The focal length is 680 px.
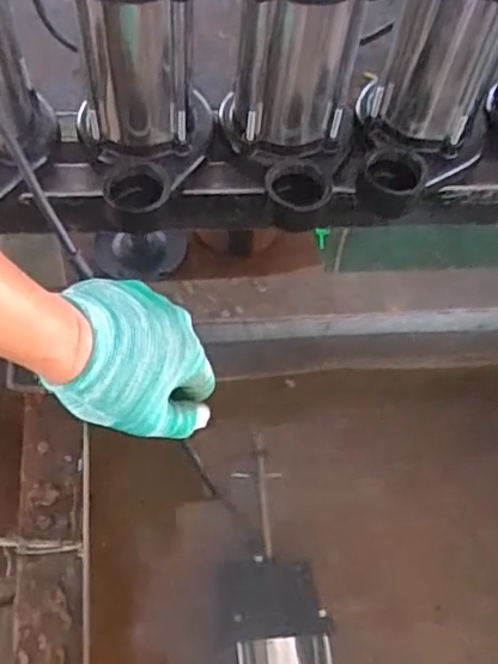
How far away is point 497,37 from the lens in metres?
0.51

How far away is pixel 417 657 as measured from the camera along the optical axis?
597 mm

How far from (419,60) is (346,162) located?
0.10 m

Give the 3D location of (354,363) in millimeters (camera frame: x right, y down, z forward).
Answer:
(97, 29, 630)

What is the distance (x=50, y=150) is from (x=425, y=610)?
533 millimetres

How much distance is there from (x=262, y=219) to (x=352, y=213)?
0.09m

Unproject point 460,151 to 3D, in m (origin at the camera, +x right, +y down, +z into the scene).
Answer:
(0.181, -0.155, 0.595)

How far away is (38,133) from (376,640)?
0.53 meters

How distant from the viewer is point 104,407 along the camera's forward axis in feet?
1.41

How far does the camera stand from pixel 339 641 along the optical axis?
585mm

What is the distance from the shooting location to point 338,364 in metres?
0.63

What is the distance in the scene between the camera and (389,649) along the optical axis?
59.6 centimetres

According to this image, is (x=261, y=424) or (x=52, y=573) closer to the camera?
(x=52, y=573)

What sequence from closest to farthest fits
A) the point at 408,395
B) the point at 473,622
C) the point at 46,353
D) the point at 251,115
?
the point at 46,353 < the point at 251,115 < the point at 473,622 < the point at 408,395

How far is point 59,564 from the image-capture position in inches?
17.27

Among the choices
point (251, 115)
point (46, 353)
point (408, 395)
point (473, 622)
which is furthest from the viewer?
point (408, 395)

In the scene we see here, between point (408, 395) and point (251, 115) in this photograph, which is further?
point (408, 395)

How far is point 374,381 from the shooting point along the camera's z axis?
679 millimetres

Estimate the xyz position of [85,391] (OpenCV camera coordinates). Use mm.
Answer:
(-103, 38, 423)

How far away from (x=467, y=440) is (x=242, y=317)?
0.28 m

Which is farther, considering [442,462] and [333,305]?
[442,462]

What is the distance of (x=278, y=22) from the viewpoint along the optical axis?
1.617 feet

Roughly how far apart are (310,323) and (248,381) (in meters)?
0.11
